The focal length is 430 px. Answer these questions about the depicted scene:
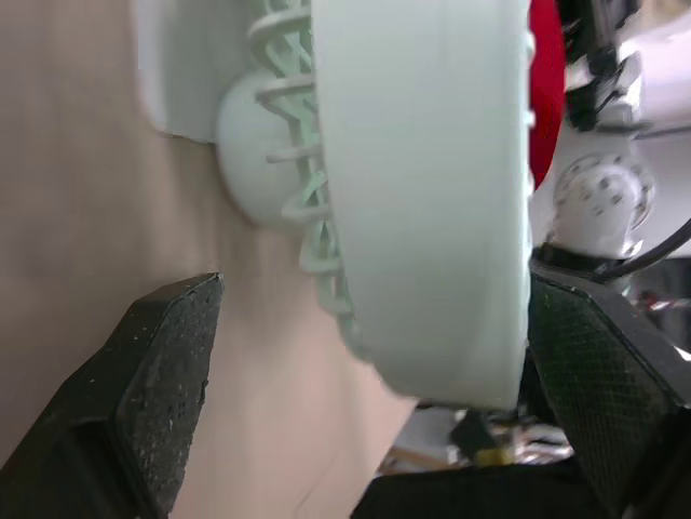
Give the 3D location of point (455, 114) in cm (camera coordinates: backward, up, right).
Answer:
(-5.5, 1.8, 1.4)

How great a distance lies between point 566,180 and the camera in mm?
258

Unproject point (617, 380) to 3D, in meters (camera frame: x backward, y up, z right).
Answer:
(-0.064, -0.019, 0.041)

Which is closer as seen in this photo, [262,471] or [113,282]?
[113,282]

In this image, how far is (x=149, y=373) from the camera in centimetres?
6.3

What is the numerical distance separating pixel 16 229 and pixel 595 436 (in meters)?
0.100

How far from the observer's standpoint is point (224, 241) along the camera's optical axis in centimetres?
11.4

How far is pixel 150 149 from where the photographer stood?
94mm

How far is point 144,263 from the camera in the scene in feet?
0.291

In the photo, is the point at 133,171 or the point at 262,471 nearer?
the point at 133,171

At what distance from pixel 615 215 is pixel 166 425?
261 mm

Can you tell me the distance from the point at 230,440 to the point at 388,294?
74 mm

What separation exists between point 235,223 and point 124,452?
0.235 ft

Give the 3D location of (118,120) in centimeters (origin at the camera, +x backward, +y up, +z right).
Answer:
(-8.7, 2.8, -4.7)

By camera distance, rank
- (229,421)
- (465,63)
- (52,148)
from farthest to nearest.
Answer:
(229,421) → (52,148) → (465,63)

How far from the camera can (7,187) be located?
6.7 centimetres

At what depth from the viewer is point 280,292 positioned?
13.9 centimetres

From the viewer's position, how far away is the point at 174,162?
3.91 inches

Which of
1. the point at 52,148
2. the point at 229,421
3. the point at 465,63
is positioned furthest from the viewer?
the point at 229,421

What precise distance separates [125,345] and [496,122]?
6.3cm

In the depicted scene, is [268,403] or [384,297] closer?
[384,297]

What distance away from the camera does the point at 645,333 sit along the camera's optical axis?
2.52 inches
